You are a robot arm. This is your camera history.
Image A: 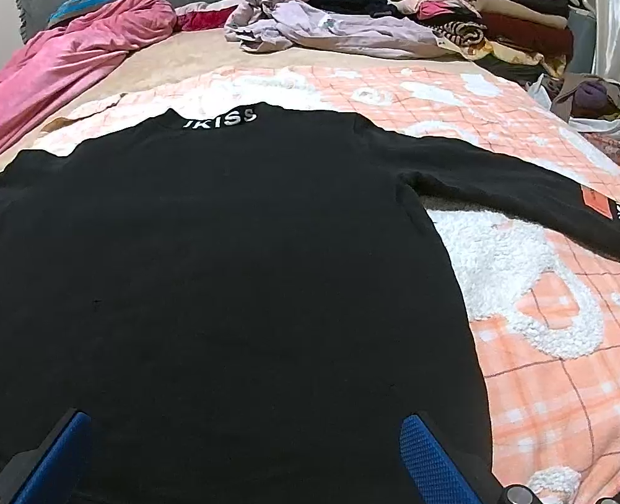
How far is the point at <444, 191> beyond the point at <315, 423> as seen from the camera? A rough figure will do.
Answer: ~14 cm
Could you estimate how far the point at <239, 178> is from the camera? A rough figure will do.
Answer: ~35 cm
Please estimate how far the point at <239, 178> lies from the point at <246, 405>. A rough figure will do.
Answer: ~22 cm
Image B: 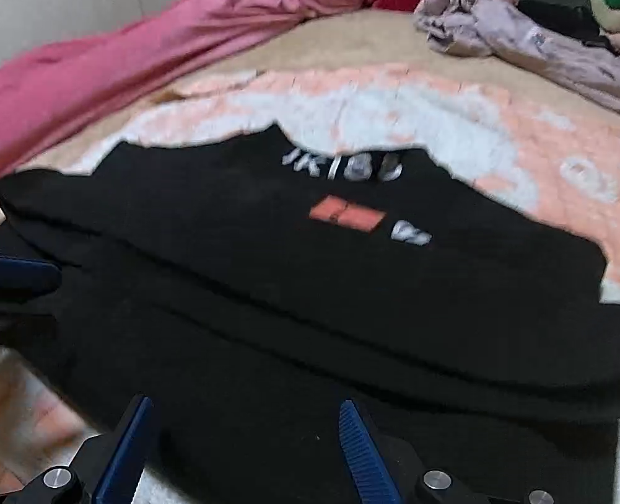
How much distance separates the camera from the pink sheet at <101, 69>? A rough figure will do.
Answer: ~59 cm
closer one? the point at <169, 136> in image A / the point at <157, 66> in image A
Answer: the point at <169, 136> in image A
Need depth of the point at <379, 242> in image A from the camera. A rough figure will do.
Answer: ~27 cm
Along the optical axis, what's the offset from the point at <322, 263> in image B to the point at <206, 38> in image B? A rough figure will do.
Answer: ~56 cm
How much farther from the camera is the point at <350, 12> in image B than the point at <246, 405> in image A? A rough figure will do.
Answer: 110 cm
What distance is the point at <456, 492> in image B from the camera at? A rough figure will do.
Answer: ~7 cm
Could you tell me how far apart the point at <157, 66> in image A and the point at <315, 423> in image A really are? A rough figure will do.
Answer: ~104 cm
